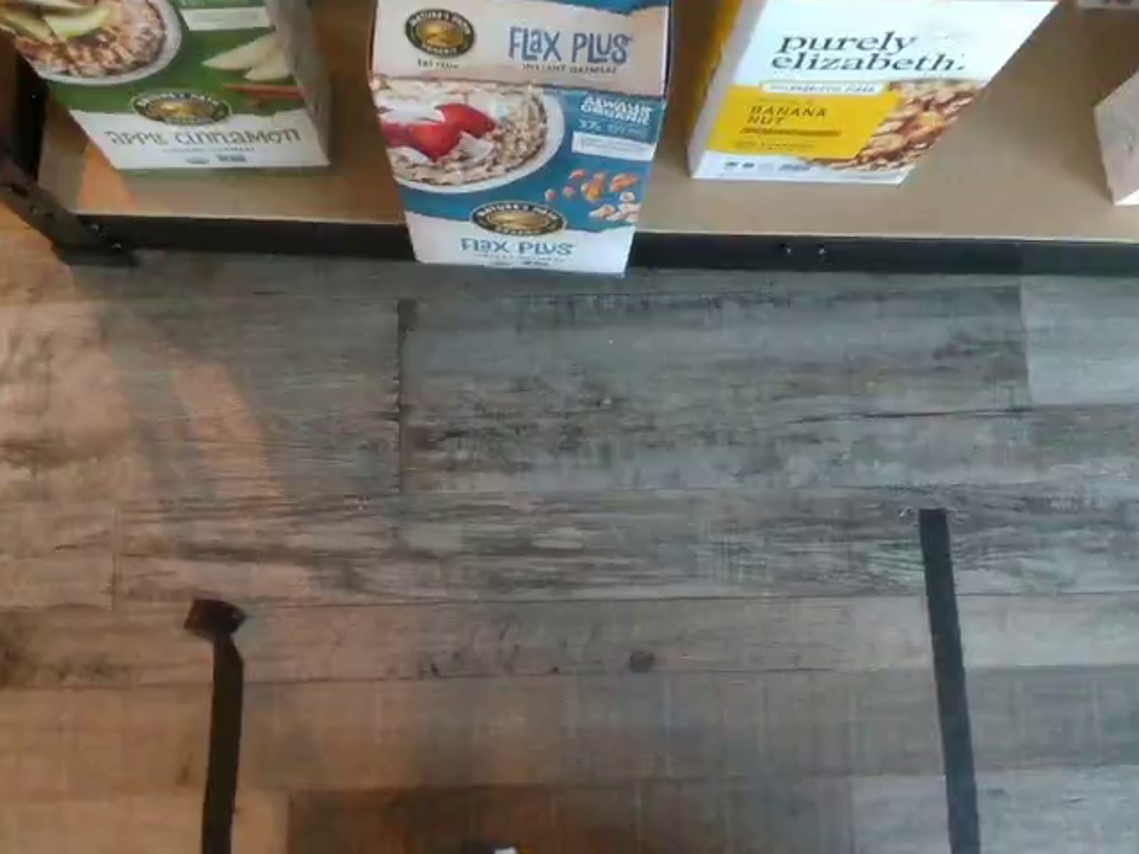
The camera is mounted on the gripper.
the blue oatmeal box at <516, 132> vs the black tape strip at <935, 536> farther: black tape strip
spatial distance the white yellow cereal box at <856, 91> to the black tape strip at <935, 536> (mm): 307
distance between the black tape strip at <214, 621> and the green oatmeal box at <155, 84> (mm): 327
